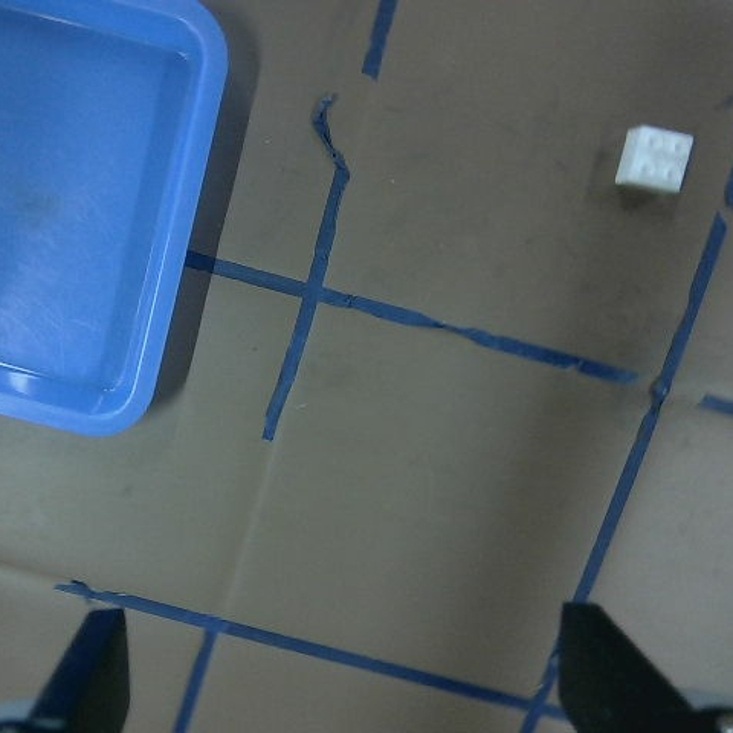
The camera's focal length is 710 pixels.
What vertical offset, in the gripper frame, lies between the white block and the gripper's approach axis?
A. 15.2cm down
B. 15.2cm up
B.

In gripper-forward terms, how far away is the white block from the tips?
A. 44.7cm
B. 27.7cm
C. 72.1cm
D. 17.2cm
B.

Give me the side offset to the white block, measured from the fingertips.
A. 20.5cm to the right
B. 20.5cm to the left
A.

